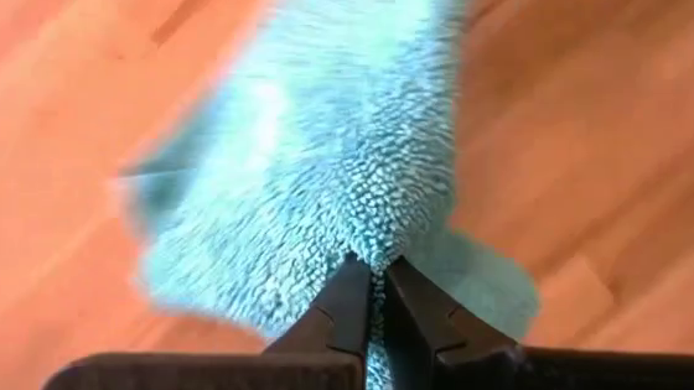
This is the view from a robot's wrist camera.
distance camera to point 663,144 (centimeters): 20.3
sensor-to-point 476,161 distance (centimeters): 19.7
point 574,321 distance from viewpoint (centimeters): 21.2
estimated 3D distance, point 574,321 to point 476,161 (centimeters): 10.2
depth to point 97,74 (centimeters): 17.8
